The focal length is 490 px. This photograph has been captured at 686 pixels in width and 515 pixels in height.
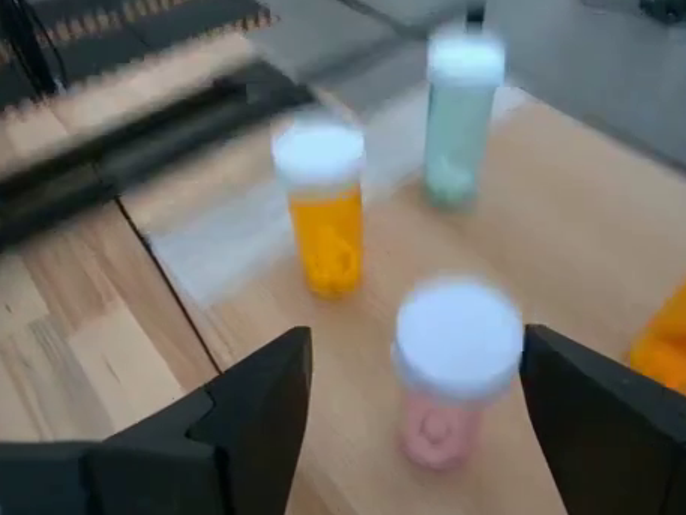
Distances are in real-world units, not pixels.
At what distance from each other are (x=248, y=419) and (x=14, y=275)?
1.310 feet

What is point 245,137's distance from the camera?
474mm

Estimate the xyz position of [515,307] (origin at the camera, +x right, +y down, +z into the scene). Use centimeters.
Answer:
(6.3, 1.8, 17.2)

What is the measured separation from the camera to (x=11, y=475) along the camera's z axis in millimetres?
36

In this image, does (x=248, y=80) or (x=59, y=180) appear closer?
(x=59, y=180)

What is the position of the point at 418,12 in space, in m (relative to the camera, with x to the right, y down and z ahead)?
(0.384, -1.244, 2.455)

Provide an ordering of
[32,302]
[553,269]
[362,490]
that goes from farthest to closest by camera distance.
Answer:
[32,302]
[553,269]
[362,490]

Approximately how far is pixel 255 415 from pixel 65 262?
38.2 centimetres

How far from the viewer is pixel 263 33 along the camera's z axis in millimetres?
2377

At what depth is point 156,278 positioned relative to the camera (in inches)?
14.80

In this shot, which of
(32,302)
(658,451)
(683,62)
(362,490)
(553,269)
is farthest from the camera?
(683,62)

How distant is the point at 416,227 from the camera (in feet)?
0.651

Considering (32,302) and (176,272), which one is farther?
(32,302)

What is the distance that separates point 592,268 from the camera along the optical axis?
0.592 ft

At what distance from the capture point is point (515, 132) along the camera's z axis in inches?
9.14

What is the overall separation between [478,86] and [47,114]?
50.1cm

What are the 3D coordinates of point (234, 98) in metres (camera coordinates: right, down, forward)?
(-0.106, -0.157, 0.489)

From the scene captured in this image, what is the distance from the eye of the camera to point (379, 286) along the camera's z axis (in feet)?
0.596

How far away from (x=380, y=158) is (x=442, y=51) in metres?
0.067

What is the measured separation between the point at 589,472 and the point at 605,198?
159 millimetres

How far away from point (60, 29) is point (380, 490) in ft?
9.683

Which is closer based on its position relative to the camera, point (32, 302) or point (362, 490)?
point (362, 490)

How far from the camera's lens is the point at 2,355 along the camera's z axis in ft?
1.126
